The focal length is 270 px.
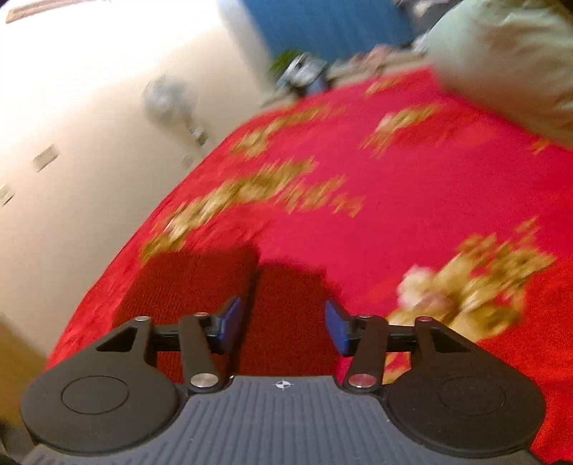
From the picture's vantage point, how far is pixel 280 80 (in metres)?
1.850

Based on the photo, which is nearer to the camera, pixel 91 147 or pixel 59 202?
pixel 59 202

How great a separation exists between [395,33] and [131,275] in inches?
102.77

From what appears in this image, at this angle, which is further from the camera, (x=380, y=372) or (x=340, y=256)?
(x=340, y=256)

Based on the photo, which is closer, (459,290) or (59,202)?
(459,290)

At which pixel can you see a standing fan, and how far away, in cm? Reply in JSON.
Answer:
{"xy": [170, 104], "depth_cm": 175.3}

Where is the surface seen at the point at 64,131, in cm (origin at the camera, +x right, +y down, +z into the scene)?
(-140.8, -70.3, 118.3)

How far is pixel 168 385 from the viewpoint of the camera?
0.053 m

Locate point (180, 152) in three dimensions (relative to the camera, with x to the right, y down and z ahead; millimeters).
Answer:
(-905, -767, 2152)

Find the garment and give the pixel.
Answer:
[201,282]

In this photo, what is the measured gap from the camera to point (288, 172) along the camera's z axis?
0.661 meters

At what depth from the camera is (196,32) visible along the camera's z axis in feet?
5.175

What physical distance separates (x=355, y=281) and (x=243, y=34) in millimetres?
2399

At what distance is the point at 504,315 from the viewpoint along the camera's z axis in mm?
189

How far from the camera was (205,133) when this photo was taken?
2132 mm

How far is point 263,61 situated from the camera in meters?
2.040

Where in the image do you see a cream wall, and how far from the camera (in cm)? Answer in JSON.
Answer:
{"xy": [72, 125], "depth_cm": 123.3}

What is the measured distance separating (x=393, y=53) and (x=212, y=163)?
1639 mm

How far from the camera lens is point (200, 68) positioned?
1.783m

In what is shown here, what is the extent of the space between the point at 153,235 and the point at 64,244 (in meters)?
1.016
